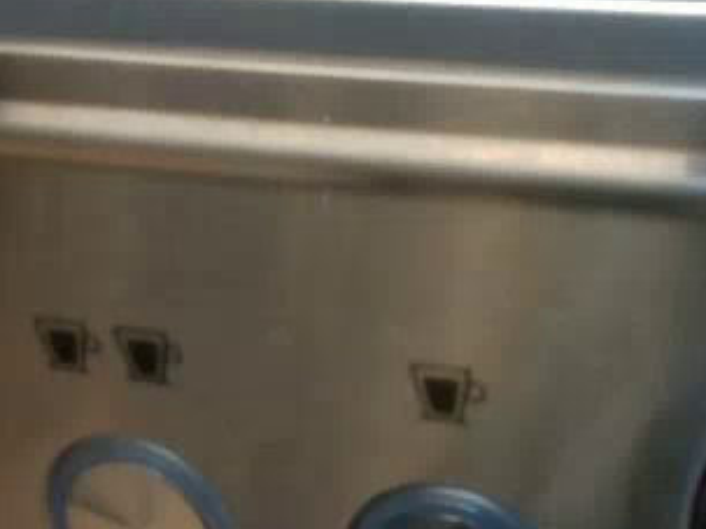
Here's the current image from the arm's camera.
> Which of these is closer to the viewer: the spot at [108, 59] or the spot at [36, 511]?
spot at [108, 59]
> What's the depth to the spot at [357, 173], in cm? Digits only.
10.5
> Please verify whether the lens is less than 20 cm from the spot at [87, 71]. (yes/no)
yes
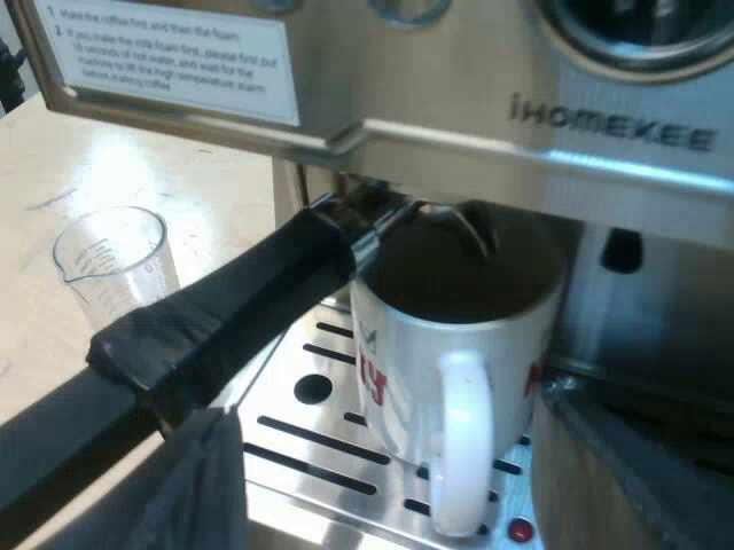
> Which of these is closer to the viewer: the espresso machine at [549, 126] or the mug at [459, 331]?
espresso machine
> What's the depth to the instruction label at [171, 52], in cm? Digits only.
16.6
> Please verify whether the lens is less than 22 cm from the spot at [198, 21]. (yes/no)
yes
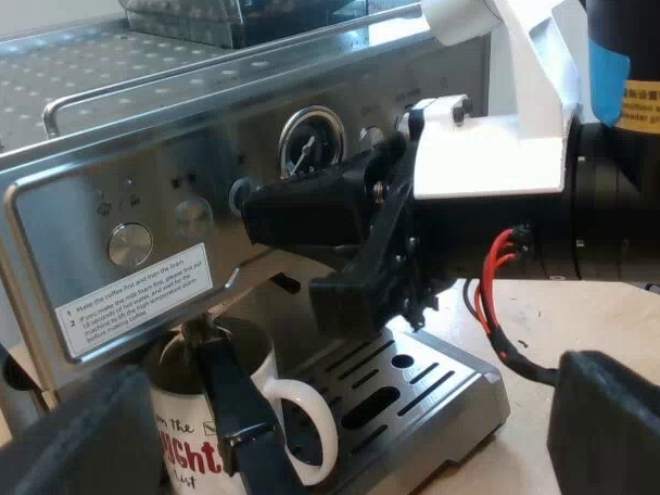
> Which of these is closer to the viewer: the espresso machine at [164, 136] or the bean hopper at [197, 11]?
espresso machine
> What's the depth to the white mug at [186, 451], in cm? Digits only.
39.3
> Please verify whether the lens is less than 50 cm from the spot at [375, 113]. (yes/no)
yes
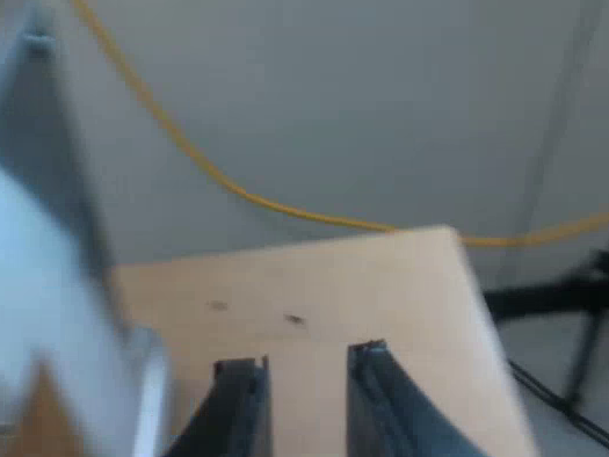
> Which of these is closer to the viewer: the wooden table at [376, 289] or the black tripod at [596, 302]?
wooden table
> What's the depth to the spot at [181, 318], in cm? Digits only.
62.7
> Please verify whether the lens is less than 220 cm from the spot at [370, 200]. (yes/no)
yes
